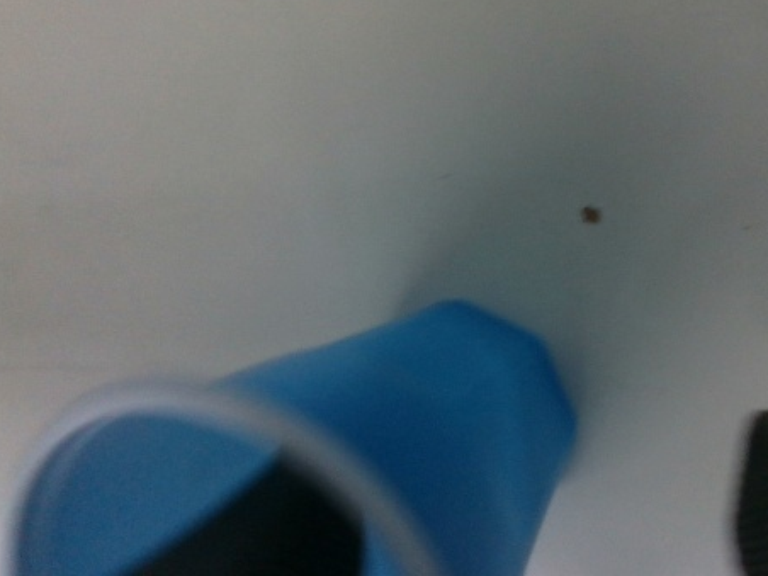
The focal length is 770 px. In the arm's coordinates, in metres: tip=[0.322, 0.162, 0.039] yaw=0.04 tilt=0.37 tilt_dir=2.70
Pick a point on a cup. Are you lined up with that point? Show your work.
Cup: pixel (355, 440)
Going straight down, the gripper lands at: (599, 398)
Gap right in the picture: about -0.026 m
Gap up in the picture: about 0.009 m (measured parallel to the ground, though from here the point appears below the landing spot)
Picture right, in the arm's axes = (cos(yaw), sin(yaw)) = (cos(0.04), sin(0.04)) = (0.999, 0.040)
Picture up, in the arm's axes = (-sin(yaw), cos(yaw)) = (-0.040, 0.999)
Move = gap right * picture right + gap up * picture up = -0.026 * (0.999, 0.040) + 0.009 * (-0.040, 0.999) = (-0.026, 0.008) m
Target = tip + move = (0.322, 0.162) + (-0.026, 0.008) = (0.296, 0.170) m
Length of the move = sqrt((-0.026)^2 + 0.008^2) = 0.027 m
Lined up (within 0.02 m)? 0.027 >= 0.02, so no
